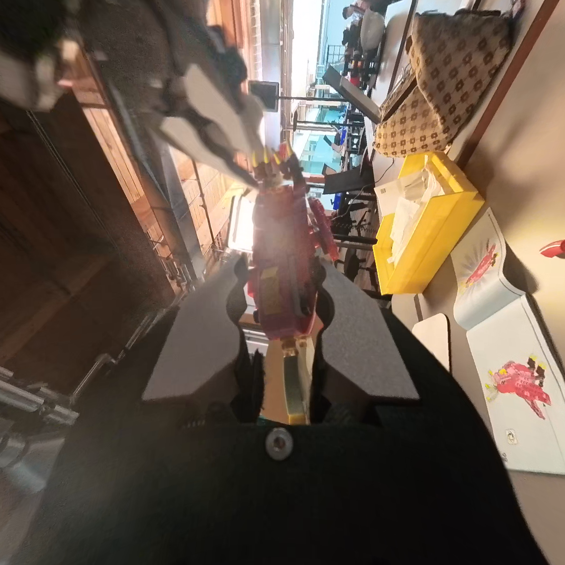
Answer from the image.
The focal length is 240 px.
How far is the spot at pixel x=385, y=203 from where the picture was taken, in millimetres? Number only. 632
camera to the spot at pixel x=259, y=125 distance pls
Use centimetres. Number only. 21.9
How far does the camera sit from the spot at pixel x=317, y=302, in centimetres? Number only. 11.7
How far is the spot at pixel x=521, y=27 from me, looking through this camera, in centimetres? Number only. 40.1
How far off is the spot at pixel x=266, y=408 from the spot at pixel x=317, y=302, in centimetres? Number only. 50.4
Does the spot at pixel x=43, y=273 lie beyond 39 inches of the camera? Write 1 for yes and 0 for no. 1
